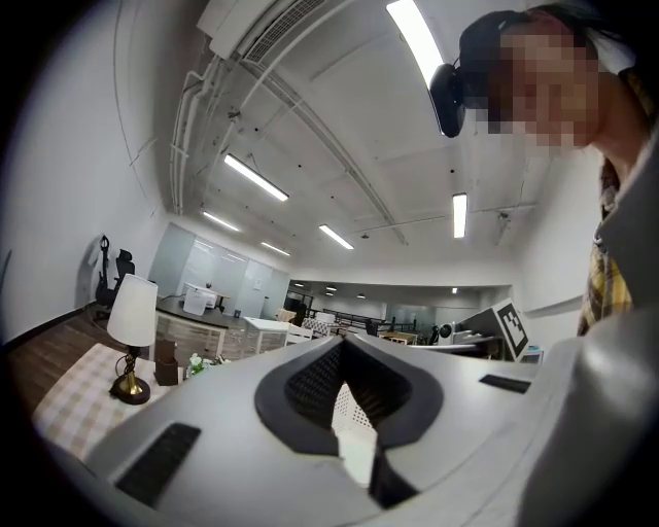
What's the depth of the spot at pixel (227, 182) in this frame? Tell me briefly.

343 cm.

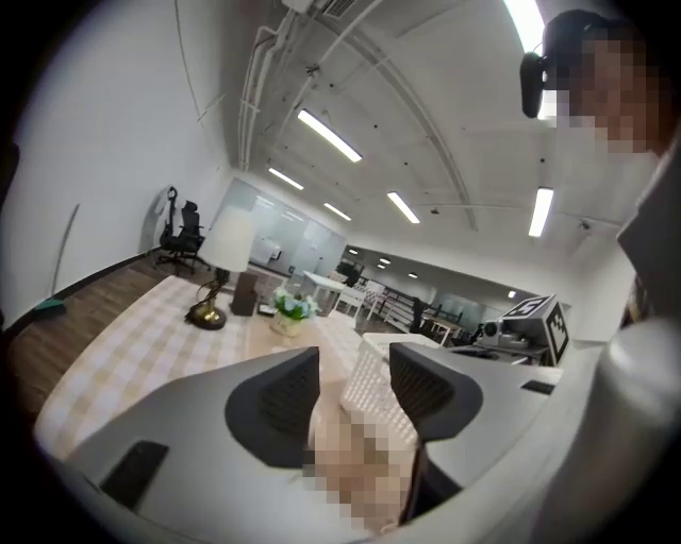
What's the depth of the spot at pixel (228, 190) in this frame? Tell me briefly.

424 cm.

